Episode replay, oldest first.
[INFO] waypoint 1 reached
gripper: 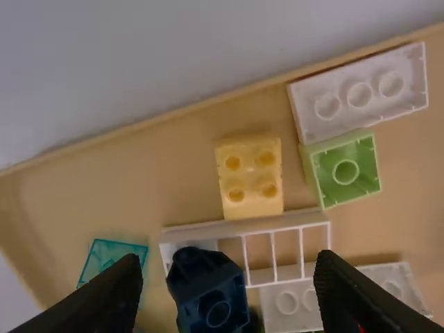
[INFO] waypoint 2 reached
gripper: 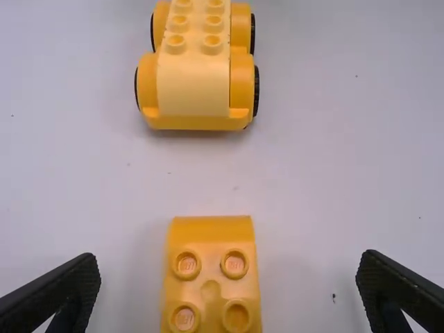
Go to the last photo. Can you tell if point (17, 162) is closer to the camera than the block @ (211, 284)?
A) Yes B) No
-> B
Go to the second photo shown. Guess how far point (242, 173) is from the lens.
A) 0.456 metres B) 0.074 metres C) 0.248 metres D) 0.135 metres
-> D
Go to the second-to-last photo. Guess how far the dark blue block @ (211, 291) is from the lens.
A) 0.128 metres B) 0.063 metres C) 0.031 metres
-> A
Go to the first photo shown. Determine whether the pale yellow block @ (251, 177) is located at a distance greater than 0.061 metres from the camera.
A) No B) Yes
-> B
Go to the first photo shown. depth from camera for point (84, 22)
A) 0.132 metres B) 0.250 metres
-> A
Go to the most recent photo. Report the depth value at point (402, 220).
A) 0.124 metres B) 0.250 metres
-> A
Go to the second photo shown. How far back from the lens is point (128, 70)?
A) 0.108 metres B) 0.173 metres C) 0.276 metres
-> B
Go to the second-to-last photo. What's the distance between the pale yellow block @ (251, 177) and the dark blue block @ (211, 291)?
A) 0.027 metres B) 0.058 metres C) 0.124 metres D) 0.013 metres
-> B
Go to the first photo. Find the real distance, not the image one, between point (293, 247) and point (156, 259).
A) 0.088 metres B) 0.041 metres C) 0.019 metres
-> A
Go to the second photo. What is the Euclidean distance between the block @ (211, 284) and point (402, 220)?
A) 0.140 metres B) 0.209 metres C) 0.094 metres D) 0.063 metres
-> C
